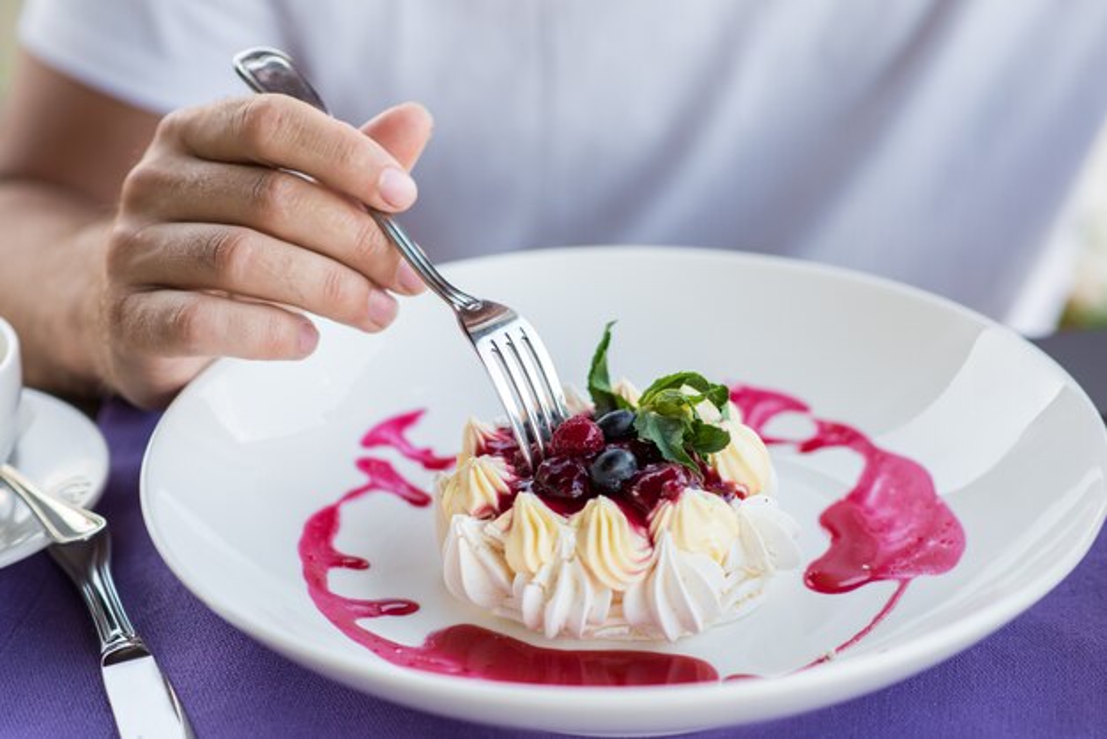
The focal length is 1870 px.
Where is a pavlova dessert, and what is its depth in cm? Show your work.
Location: (619, 515)
Edges: (439, 536), (775, 497)
Apparent size = sqrt((775 - 439)^2 + (536 - 497)^2) = 338 px
Actual size: about 10.1 cm
Depth = focal length * actual size / apparent size = 1870 * 10.1 / 338 = 55.9 cm
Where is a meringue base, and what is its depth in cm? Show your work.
Location: (635, 600)
Edges: (448, 582), (798, 561)
Apparent size = sqrt((798 - 448)^2 + (582 - 561)^2) = 351 px
Actual size: about 10.2 cm
Depth = focal length * actual size / apparent size = 1870 * 10.2 / 351 = 54.3 cm
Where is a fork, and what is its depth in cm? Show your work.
Location: (473, 313)
Edges: (253, 48), (557, 423)
Apparent size = sqrt((557 - 253)^2 + (423 - 48)^2) = 483 px
Actual size: about 15.6 cm
Depth = focal length * actual size / apparent size = 1870 * 15.6 / 483 = 60.4 cm
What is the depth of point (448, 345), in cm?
69.9
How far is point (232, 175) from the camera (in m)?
0.617
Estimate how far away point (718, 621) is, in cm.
54.6
